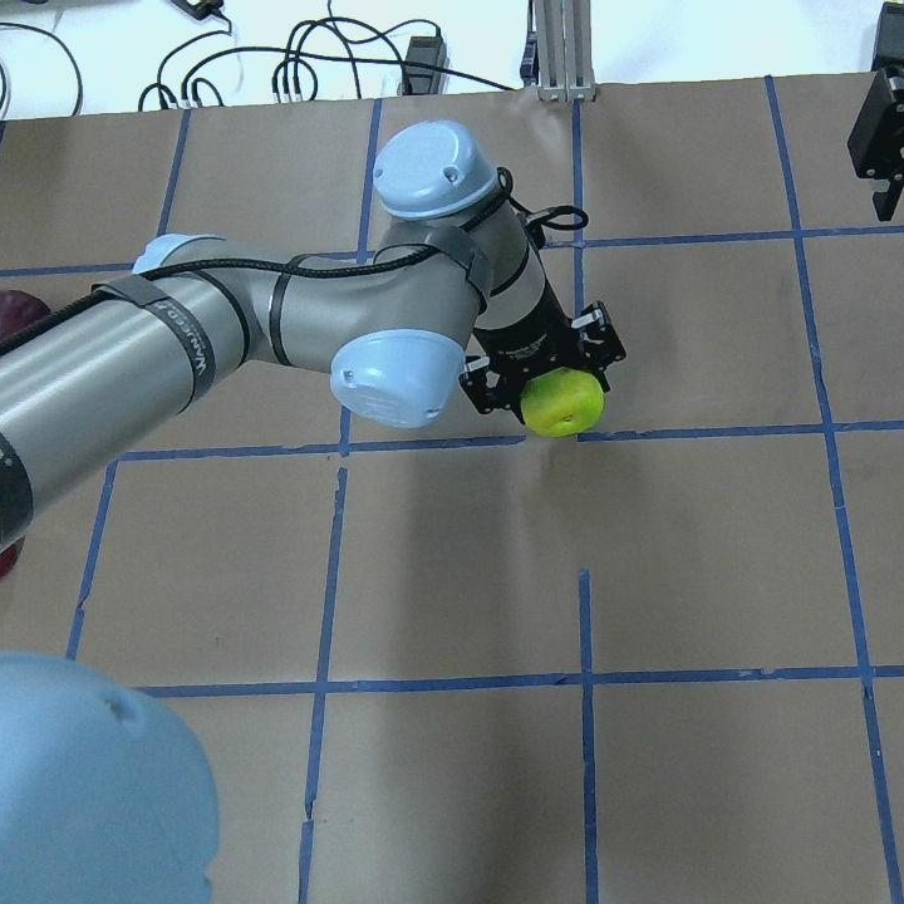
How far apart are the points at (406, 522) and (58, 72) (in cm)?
92.4
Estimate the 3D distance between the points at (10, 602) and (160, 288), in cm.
50.8
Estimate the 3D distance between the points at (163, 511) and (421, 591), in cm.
27.7
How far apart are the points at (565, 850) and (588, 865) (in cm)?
2.2
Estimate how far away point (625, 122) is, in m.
1.046
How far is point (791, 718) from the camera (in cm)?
76.4
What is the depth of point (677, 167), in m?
1.022
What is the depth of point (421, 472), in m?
0.876
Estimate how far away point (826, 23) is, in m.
1.211
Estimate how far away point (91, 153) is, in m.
1.088
